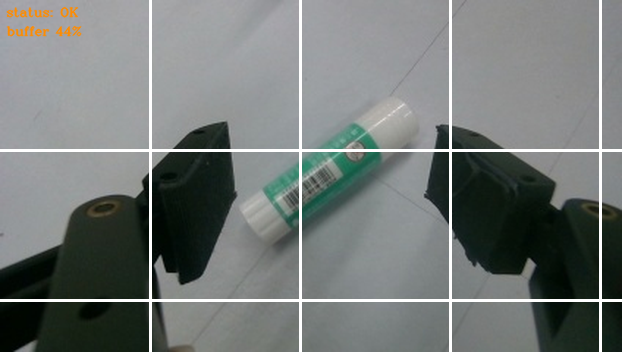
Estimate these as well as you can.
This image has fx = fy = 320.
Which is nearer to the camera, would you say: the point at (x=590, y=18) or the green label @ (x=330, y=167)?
the green label @ (x=330, y=167)

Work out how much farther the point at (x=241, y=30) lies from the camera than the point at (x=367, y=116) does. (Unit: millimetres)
55 mm

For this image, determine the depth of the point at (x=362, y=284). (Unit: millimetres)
154 mm

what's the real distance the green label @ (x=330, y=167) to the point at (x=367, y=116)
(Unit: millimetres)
33 mm

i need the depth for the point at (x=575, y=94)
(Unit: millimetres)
174 mm

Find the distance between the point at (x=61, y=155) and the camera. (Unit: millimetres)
194 mm

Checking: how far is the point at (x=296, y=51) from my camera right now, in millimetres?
202 mm

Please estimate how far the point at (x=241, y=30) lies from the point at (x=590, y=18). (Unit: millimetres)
215 mm

